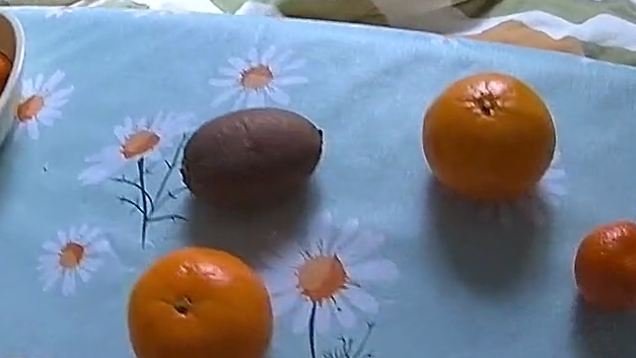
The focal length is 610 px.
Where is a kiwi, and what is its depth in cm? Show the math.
Pixel: (246, 160)
Endpoints: (182, 159), (318, 159)
Size in the image = 318 - 182 = 136 px
Real size: about 6.3 cm
Distance from the camera = focal length * real size / size in the image = 610 * 6.3 / 136 = 28.3 cm
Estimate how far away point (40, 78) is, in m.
0.373
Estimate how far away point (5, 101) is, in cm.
31.1
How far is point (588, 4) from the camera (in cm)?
60.3
